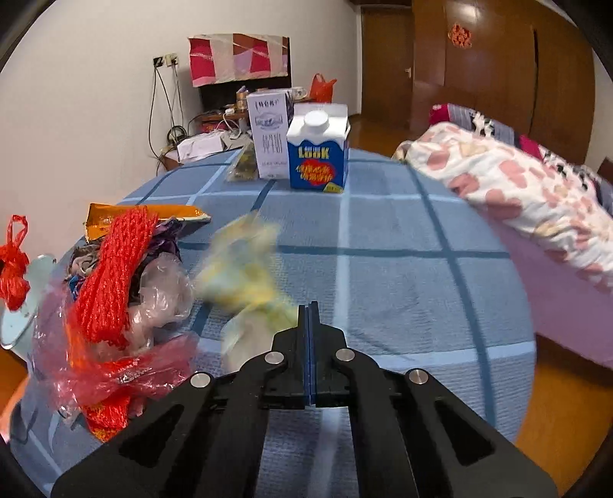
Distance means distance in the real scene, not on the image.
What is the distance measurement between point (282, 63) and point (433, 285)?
2049 millimetres

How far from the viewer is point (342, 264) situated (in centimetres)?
20.4

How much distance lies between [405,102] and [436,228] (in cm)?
368.6

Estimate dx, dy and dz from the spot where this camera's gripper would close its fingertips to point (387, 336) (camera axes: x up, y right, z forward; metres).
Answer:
(-0.022, 0.056, 0.017)

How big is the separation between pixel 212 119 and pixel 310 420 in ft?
5.127

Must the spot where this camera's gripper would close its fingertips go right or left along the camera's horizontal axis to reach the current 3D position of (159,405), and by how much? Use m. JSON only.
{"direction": "left", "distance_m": 0.044}

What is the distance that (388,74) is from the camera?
8.866 ft

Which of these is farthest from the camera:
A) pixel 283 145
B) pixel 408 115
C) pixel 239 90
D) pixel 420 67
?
pixel 408 115

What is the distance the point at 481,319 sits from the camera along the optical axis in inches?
5.48

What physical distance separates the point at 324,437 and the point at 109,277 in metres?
0.159

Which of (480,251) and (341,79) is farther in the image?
(341,79)

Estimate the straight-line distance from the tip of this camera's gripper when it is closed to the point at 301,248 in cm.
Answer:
10.2

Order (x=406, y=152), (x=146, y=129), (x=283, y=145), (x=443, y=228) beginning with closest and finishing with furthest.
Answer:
(x=443, y=228), (x=283, y=145), (x=406, y=152), (x=146, y=129)

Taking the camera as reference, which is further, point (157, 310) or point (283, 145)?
point (283, 145)

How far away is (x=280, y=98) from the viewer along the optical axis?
0.831 feet

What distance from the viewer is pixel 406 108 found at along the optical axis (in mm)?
2873

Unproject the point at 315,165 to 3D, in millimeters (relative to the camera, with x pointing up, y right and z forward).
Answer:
(108, 15, 284)

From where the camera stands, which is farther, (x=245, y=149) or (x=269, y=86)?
(x=269, y=86)

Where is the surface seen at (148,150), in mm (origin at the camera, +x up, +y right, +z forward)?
(627, -961, 1140)

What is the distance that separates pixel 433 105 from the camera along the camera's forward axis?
7.443 ft

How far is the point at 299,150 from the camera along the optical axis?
0.904 ft

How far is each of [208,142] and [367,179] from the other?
977 millimetres

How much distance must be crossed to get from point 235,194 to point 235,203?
23 mm

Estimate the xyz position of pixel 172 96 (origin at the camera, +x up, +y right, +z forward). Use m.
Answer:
(0.978, -0.827, 1.088)

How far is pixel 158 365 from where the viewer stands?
106 millimetres

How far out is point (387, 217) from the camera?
0.248 meters

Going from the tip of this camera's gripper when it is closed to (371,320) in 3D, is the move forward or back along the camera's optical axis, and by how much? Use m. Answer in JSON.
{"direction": "forward", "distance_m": 0.030}
